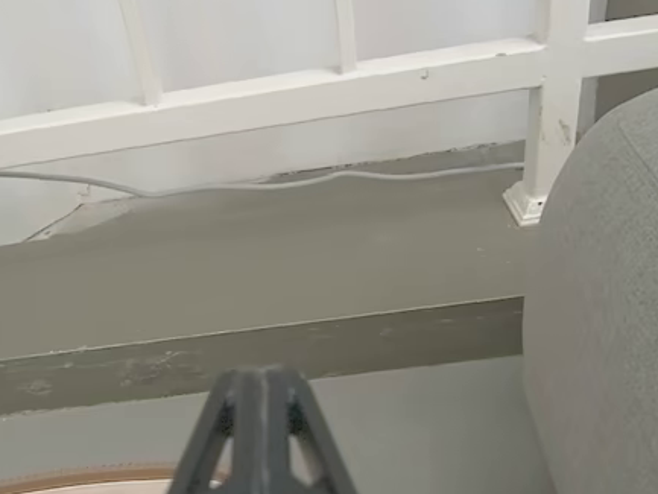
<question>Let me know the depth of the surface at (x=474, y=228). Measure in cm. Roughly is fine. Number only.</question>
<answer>83</answer>
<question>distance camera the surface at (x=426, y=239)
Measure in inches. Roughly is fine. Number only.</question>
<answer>32</answer>
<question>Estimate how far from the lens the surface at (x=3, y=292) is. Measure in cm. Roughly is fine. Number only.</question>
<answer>83</answer>
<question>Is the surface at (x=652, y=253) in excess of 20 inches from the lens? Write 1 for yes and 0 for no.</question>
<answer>0</answer>
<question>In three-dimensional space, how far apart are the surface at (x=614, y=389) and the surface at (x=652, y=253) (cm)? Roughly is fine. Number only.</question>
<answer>7</answer>
